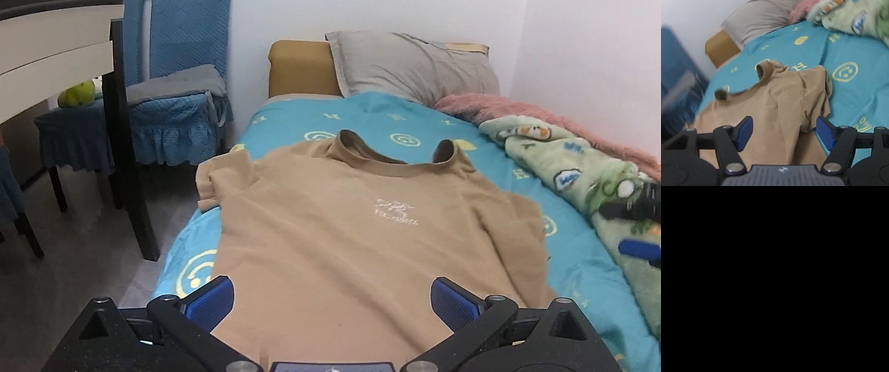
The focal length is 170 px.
Nearer to camera: the point at (678,39), or the turquoise sheet located at (871,102)?
The turquoise sheet located at (871,102).
What's the z-distance of the point at (816,112) from the camera?
31.3 cm.
Which is the more faraway one, the point at (788,38) or the point at (853,2)?
The point at (788,38).
Is distance camera to the point at (733,6) smaller than 200 cm? (yes/no)
Yes.
If I'm looking through this camera, how far away is the point at (854,8)?
46.8 cm.
Does the point at (698,61) lie beyond 200 cm of the camera? (yes/no)
No.
